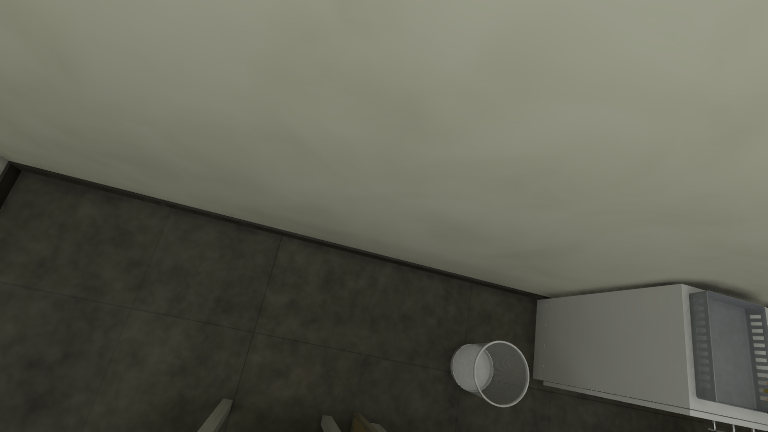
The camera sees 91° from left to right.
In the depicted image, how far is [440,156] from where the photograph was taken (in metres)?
0.85

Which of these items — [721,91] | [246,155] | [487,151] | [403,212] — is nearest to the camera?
[721,91]

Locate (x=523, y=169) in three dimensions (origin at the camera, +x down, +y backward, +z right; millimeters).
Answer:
(-102, -838, 306)

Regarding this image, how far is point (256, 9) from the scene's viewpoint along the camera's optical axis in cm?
55.7

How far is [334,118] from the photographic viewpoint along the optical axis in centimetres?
79.1

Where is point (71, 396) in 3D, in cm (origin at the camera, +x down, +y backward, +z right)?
(68.3, -144.4, -118.3)

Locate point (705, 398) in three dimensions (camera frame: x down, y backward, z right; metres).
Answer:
(0.568, -1.188, 1.001)

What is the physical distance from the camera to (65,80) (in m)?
0.85

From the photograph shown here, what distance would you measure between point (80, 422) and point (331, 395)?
0.94 metres

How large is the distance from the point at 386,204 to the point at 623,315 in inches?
43.02

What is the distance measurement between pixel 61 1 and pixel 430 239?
46.27 inches

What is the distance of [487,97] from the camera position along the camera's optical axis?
2.101 feet

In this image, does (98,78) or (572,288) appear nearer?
(98,78)

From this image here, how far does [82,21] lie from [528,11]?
2.381 feet

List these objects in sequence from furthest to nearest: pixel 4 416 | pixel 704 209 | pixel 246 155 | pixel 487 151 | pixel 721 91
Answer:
1. pixel 4 416
2. pixel 246 155
3. pixel 704 209
4. pixel 487 151
5. pixel 721 91

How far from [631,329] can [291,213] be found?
1.39 m

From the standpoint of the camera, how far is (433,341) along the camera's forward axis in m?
1.86

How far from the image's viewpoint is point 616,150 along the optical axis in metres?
0.71

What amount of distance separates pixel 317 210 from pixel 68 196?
1131 millimetres

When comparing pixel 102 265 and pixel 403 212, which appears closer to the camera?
pixel 403 212

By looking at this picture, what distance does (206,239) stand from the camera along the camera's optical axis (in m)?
1.72

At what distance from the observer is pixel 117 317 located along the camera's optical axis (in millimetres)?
1551

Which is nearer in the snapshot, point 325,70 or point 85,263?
point 325,70
